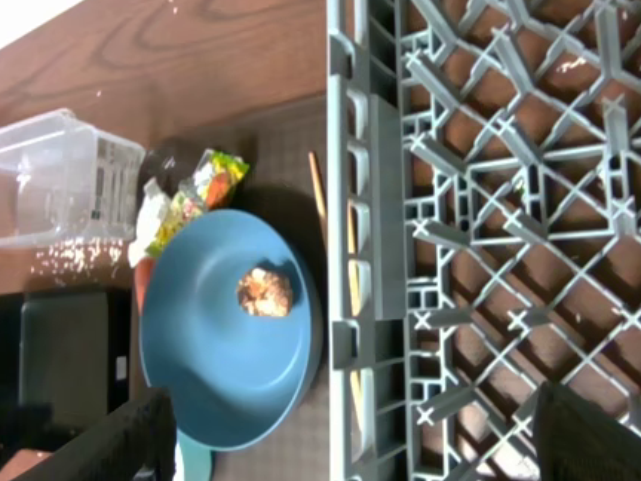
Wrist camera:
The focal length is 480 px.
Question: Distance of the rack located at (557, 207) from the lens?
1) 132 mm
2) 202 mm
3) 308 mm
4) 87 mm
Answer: 3)

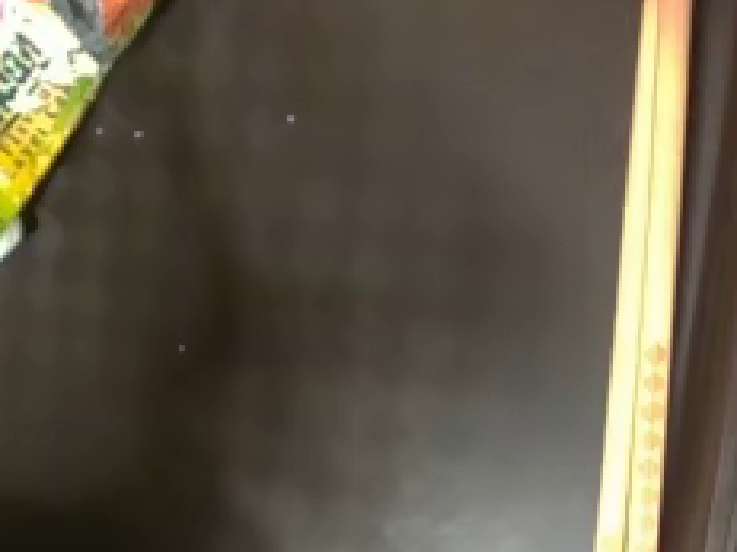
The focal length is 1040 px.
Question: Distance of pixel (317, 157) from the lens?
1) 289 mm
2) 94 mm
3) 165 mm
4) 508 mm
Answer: 1)

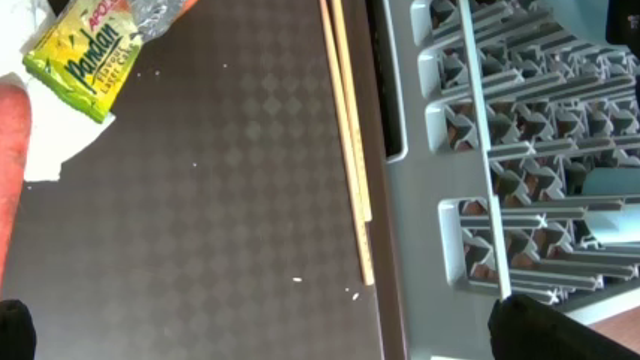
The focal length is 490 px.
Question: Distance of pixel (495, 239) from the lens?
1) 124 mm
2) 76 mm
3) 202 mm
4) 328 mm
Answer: 4)

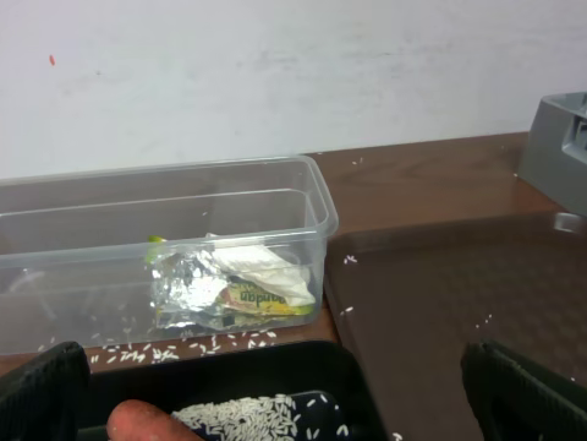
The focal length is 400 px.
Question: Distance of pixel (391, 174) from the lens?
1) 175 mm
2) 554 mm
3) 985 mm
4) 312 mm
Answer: 2)

